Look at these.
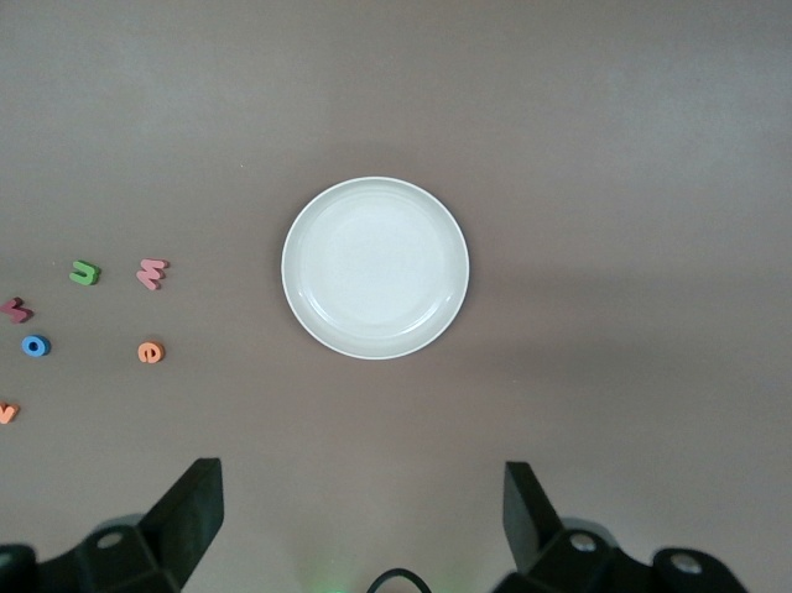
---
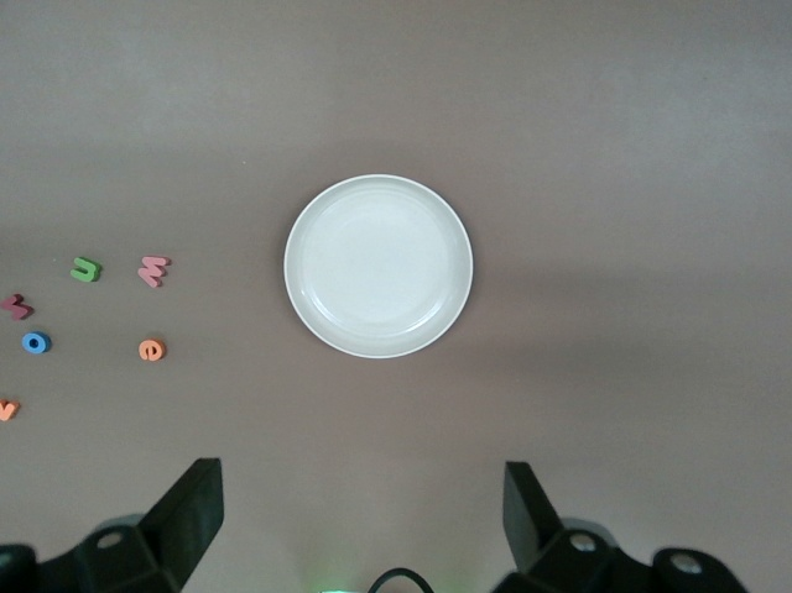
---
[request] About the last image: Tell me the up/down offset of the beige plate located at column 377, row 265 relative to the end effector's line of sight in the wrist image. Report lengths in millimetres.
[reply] Up 54 mm
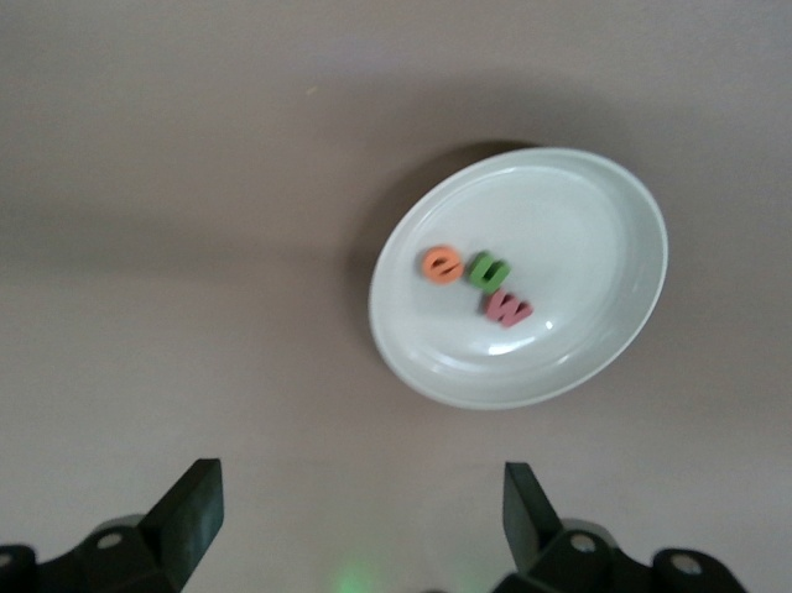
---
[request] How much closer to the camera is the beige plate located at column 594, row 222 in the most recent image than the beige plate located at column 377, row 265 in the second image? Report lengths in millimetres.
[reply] 212 mm
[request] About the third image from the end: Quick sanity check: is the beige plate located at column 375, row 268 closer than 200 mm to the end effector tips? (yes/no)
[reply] No
